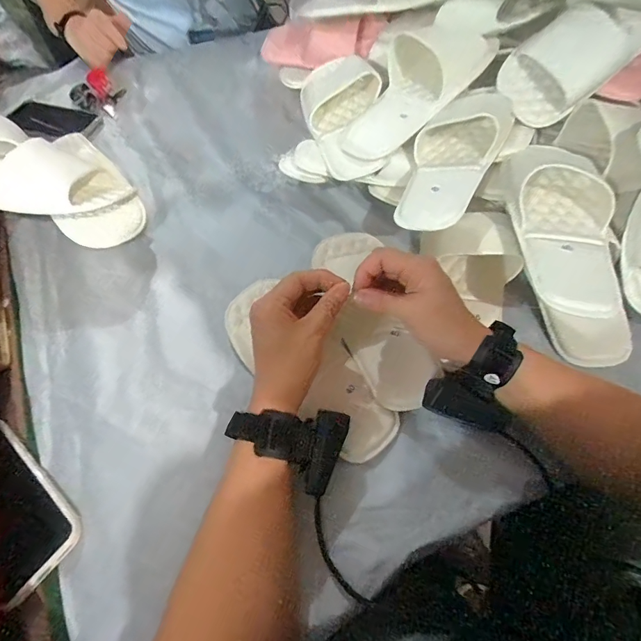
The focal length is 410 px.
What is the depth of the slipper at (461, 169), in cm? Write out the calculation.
Edges: (489, 91), (407, 229)
True size across the view ~ 19.0 cm
Size in pixels = sqrt((489 - 407)**2 + (229 - 91)**2) = 161 px
Distance from the camera = focal length * true size / size in pixels = 410 * 19.0 / 161 = 48.4 cm
